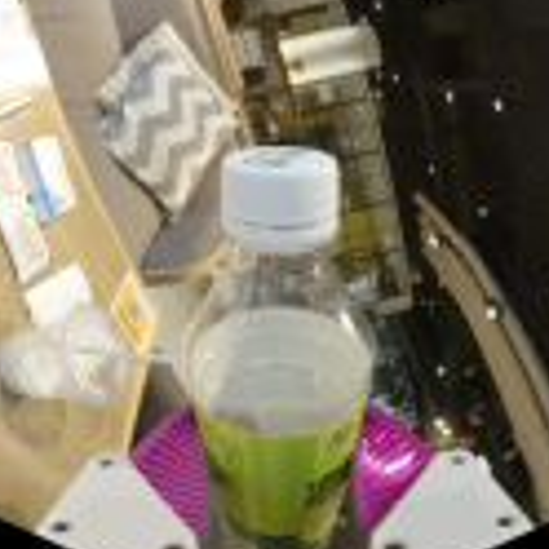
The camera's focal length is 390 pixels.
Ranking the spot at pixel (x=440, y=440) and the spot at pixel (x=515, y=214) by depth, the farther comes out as the spot at pixel (x=440, y=440).
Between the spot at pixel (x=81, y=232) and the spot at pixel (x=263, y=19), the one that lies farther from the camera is the spot at pixel (x=263, y=19).
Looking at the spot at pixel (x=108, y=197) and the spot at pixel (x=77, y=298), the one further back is the spot at pixel (x=108, y=197).
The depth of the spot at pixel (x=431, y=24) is 3.55 metres.
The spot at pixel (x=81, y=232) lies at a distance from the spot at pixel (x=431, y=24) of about 4.69 metres.
